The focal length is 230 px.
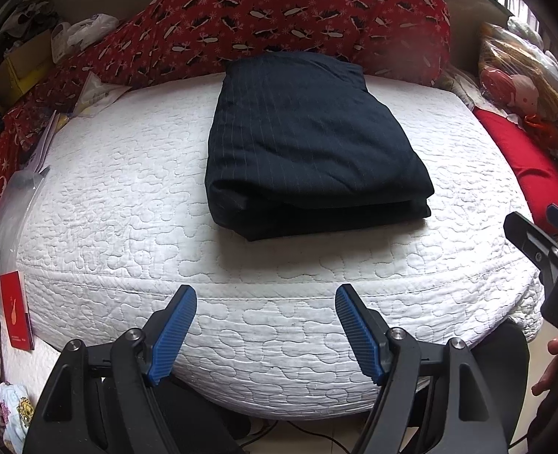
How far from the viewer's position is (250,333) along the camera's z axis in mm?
184

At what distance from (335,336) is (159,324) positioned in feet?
0.511

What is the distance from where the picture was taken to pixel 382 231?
0.222 meters

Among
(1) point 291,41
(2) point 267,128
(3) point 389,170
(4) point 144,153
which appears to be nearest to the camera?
(3) point 389,170

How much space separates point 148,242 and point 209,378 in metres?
0.155

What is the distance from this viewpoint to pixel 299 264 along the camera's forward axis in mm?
207

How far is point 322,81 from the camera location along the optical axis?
24.5 centimetres

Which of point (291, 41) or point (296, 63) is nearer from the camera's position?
point (296, 63)

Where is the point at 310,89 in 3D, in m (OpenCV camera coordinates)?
(0.040, -0.165, 0.237)

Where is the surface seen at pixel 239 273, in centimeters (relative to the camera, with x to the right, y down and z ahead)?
(-3.6, 4.2, 20.2)

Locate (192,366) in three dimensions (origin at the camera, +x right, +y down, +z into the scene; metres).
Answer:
(-0.084, 0.139, 0.183)

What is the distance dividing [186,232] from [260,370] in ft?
0.502

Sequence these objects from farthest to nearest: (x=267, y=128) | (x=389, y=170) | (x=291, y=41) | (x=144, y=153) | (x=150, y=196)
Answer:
(x=291, y=41) > (x=144, y=153) > (x=150, y=196) > (x=267, y=128) > (x=389, y=170)

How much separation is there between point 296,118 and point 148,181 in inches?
7.66

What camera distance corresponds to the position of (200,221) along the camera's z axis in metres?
0.223

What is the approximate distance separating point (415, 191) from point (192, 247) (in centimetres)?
21.6

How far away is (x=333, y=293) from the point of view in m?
0.195

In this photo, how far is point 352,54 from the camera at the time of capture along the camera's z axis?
43.6 centimetres

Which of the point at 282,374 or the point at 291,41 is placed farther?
the point at 291,41

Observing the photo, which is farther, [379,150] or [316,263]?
[316,263]

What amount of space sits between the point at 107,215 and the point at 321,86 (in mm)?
312

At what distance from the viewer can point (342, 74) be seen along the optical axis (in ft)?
0.847

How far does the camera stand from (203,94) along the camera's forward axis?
1.190 feet
